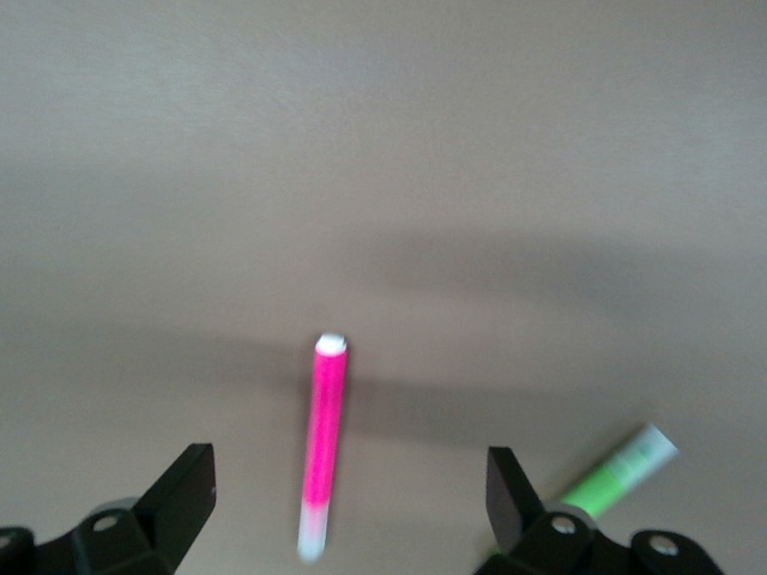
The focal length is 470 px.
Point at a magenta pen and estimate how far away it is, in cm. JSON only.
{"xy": [328, 371], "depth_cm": 23.7}
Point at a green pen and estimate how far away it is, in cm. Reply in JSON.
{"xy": [648, 449], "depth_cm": 24.7}
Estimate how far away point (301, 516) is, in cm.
26.2
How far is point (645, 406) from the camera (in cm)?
24.8
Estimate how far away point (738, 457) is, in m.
0.255
